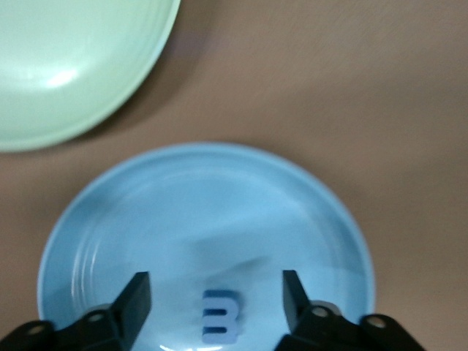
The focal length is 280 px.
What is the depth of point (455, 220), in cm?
18.1
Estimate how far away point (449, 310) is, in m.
0.194
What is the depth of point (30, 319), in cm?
18.8
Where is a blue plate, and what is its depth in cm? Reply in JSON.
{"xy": [213, 217], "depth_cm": 17.1}
